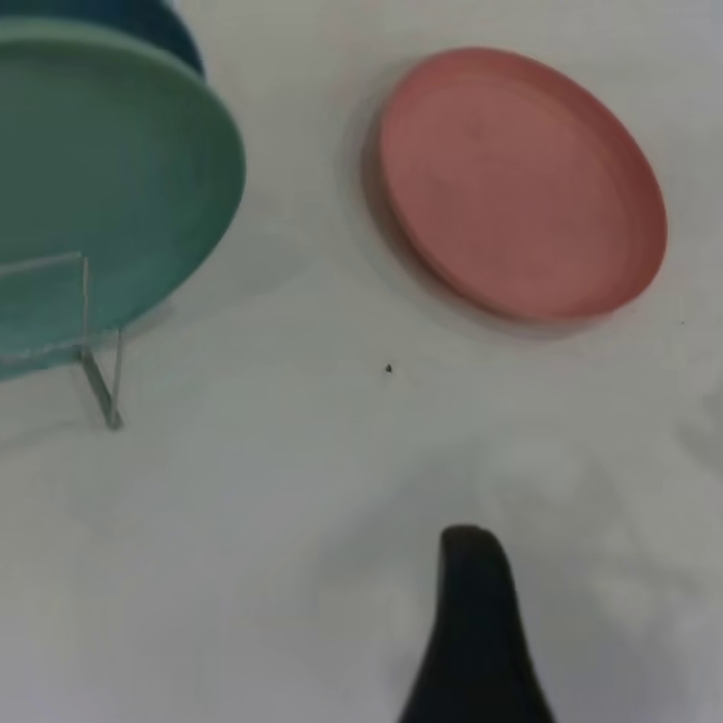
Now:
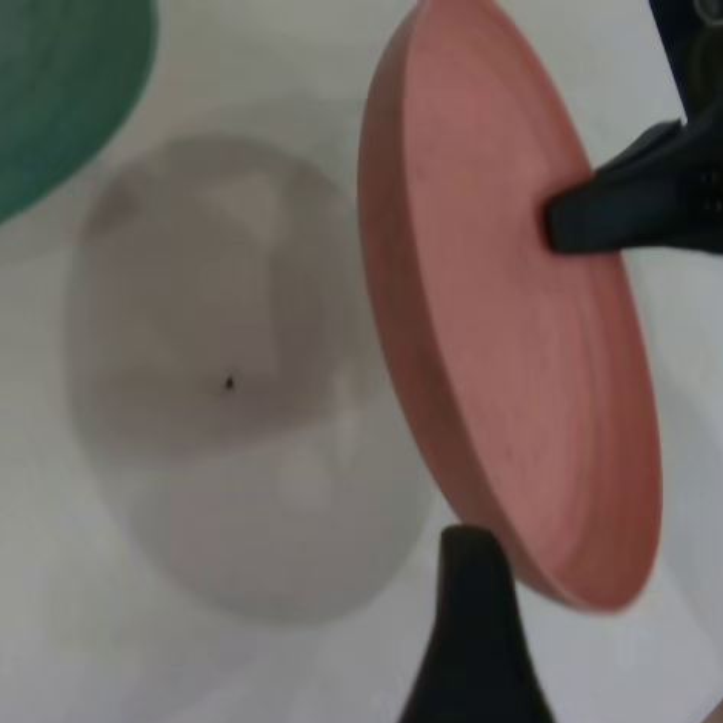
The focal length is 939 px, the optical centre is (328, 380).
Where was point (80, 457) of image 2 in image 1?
[282, 433]
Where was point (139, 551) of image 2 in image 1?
[329, 494]
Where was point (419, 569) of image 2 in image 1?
[572, 514]
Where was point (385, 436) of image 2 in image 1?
[528, 412]
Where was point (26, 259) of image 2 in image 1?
[236, 312]
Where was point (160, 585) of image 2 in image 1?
[347, 517]
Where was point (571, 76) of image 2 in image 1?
[693, 112]
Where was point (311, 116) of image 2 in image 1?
[438, 188]
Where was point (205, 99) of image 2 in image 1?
[352, 192]
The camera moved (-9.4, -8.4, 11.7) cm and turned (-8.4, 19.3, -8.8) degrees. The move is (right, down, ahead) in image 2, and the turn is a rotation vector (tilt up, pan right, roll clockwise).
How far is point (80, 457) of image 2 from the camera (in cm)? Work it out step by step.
Match in image 1: (282, 433)
Lens distortion: small
With the camera's turn undone = (282, 433) rotated by (8.4, -19.3, 8.8) degrees = (-51, 259)
Parallax in y = 259 - 457 = -198 px
Pixels from centre = 259 - 380 = -121 px
Depth = (focal length * move down - pixels from centre * move ahead) / parallax = (939 * (-8.4) - (-121) * 11.7) / (-198) = (-7887.6 - (-1415.7)) / (-198) = -6471.9 / (-198) = 32.7 cm
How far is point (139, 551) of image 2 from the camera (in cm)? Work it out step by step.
Match in image 1: (329, 494)
Lens distortion: small
With the camera's turn undone = (329, 494) rotated by (8.4, -19.3, 8.8) degrees = (-6, 331)
Parallax in y = 331 - 551 = -220 px
Pixels from centre = 331 - 380 = -49 px
Depth = (focal length * move down - pixels from centre * move ahead) / parallax = (939 * (-8.4) - (-49) * 11.7) / (-220) = (-7887.6 - (-573.3)) / (-220) = -7314.3 / (-220) = 33.2 cm
